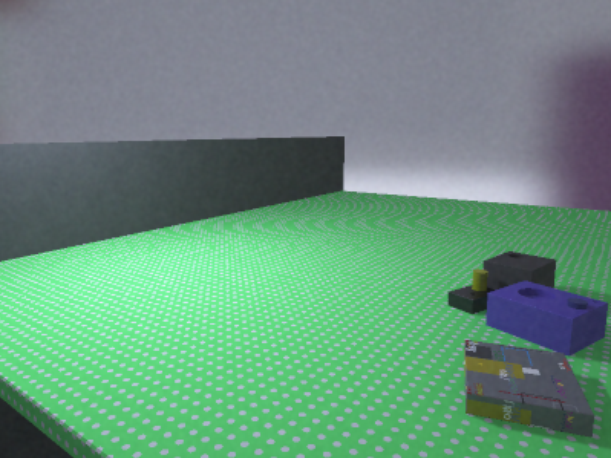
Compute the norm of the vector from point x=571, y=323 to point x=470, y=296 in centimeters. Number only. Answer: 15.7
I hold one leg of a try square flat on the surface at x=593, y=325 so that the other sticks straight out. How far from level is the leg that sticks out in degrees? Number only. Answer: 0
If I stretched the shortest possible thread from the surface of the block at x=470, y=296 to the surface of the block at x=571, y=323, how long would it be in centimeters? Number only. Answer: 3.2
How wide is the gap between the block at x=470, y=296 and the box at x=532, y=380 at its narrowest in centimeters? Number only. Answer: 14.0
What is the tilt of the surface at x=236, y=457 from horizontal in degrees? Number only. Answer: 0
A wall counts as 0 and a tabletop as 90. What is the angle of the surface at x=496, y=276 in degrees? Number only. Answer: 0
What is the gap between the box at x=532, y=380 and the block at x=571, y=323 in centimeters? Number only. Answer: 4.4
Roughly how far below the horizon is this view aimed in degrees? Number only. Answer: 12
